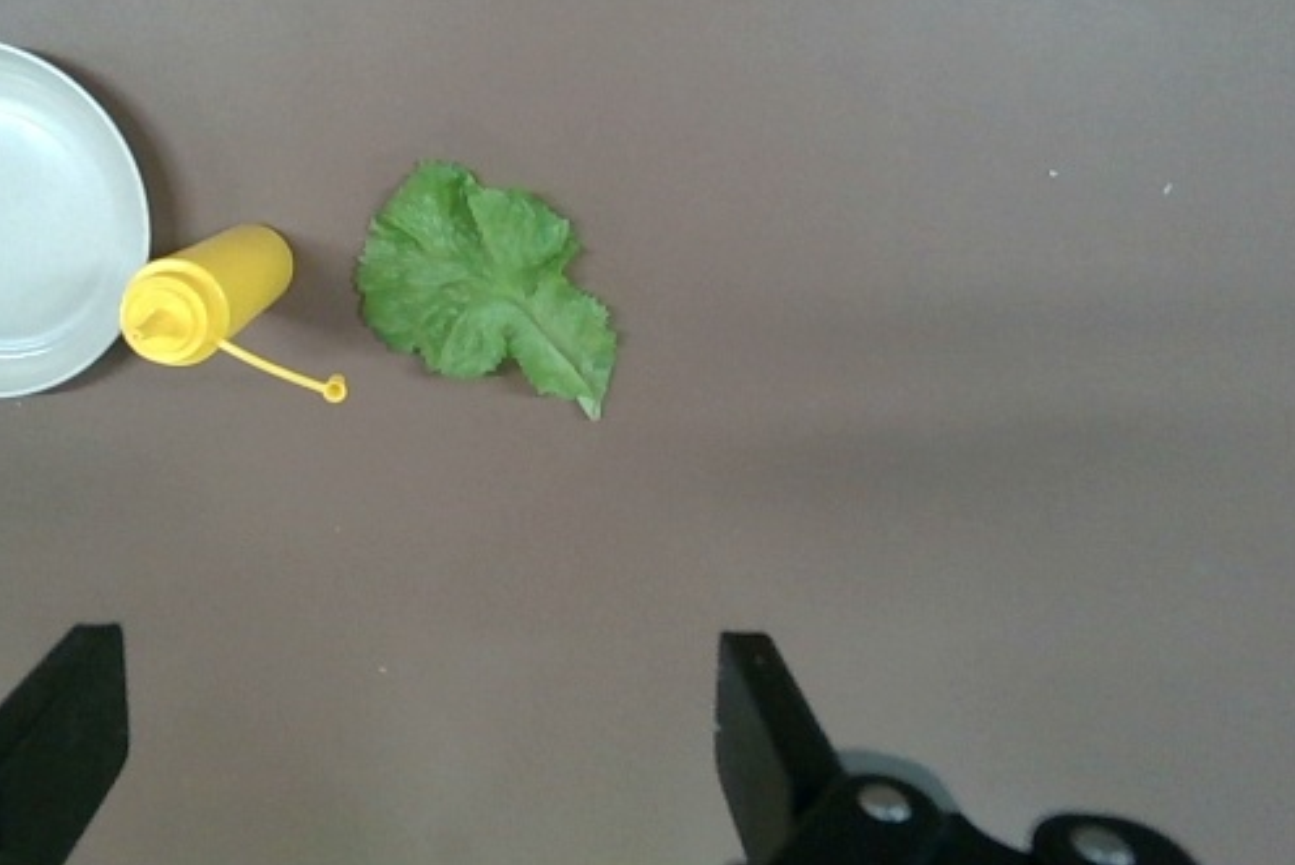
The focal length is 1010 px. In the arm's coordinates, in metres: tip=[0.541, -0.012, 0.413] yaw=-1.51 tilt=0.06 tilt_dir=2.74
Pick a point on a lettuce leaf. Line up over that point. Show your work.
Lettuce leaf: at (466, 288)
Spot straight below the gripper: (489, 273)
Error right in the image ≈ -0.014 m
Error up in the image ≈ -0.008 m
Image right, in the arm's axes = (cos(yaw), sin(yaw)) = (cos(-1.51), sin(-1.51)) = (0.061, -0.998)
Image up, in the arm's axes = (-sin(yaw), cos(yaw)) = (0.998, 0.061)
Move = error right × image right + error up × image up = -0.014 × (0.061, -0.998) + (-0.008) × (0.998, 0.061) = (-0.009, 0.013) m
Goal = tip + move = (0.541, -0.012) + (-0.009, 0.013) = (0.532, 0.001) m
Length of the move = √((-0.009)² + 0.013²) = 0.016 m
Lined up before moving (within 0.02 m)? 0.016 < 0.02, so yes
